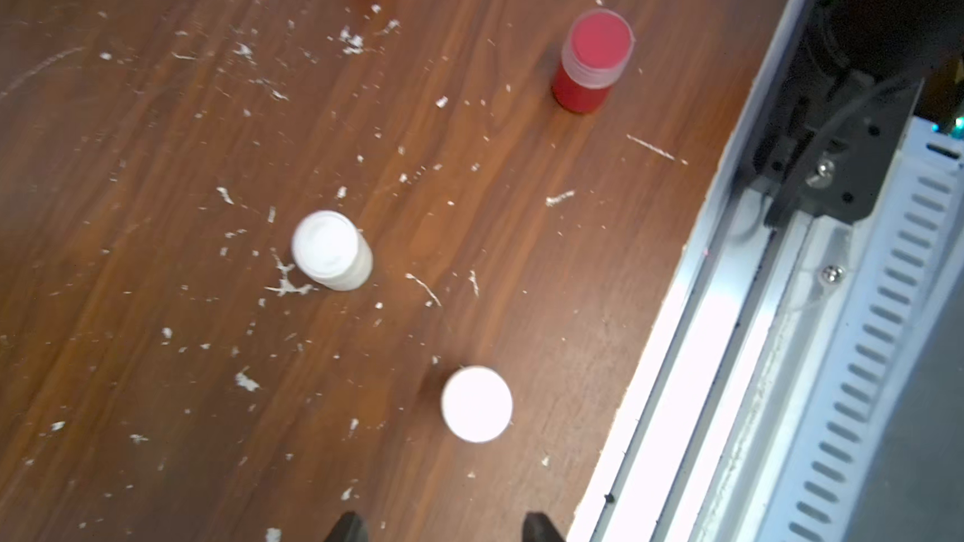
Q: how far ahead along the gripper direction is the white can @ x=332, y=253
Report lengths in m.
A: Around 0.117 meters to go.
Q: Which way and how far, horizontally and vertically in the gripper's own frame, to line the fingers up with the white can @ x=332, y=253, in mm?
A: It's 53 millimeters left and 25 millimeters up in the gripper's frame.
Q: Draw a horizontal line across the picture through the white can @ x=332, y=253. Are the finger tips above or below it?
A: In the picture, the finger tips are below the white can @ x=332, y=253.
